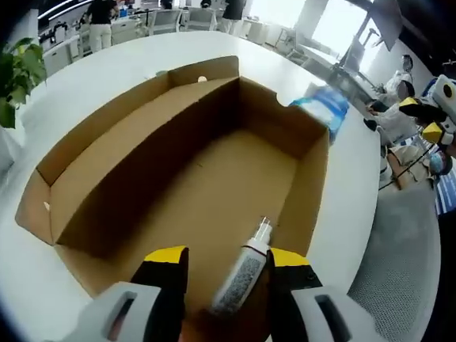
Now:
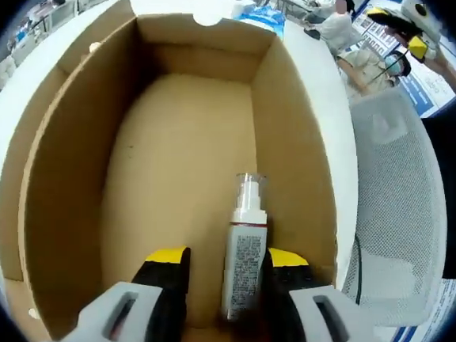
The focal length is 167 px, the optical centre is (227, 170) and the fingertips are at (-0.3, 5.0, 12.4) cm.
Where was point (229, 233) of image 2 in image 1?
[244, 250]
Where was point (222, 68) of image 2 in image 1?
[283, 141]
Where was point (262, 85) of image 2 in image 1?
[306, 165]
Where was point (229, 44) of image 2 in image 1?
[293, 125]
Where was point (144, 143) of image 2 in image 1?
[209, 171]
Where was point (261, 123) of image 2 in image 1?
[295, 191]
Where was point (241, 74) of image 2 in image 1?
[295, 150]
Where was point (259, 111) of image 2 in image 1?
[296, 181]
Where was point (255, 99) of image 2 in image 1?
[297, 172]
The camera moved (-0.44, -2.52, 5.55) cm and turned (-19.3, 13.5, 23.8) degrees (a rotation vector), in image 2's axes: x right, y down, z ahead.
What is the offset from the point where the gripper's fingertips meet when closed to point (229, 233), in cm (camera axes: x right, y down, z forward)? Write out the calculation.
Same point in image 1: (244, 250)
Lens distortion: small
With the camera's turn undone = (244, 250) rotated by (19.3, -13.5, -23.8) degrees = (222, 185)
Shift in y = 185 - 233 = -48 px
Pixels from centre = 185 - 170 = 15 px
Depth = (focal length · move down - pixels from centre · move ahead) / shift = (167 · (-2.52) - 15 · 5.55) / (-48) = (-420.84 - 83.25) / (-48) = -504.09 / (-48) = 10.5 cm
Right of the camera = (x - centre x) · depth / focal length = (229 - 227) · 10.5 / 167 = 0.1 cm
Down from the camera = (y - centre y) · depth / focal length = (233 - 170) · 10.5 / 167 = 4.0 cm
From the fingertips = (right, down, depth) - fingertips = (0.1, 4.0, 10.5) - (-0.3, 5.0, 12.4) = (0.4, -1.0, -1.9) cm
Between the fingers? yes
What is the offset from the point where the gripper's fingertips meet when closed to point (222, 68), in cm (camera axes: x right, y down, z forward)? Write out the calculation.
Same point in image 1: (283, 141)
Lens distortion: too large to triangulate
Depth by eye ≈ 17.7 cm
Right of the camera ≈ -0.7 cm
Down from the camera ≈ -12.6 cm
From the fingertips = (right, down, depth) - fingertips = (-0.7, -12.6, 17.7) - (-0.3, 5.0, 12.4) = (-0.4, -17.6, 5.3) cm
Between the fingers? no
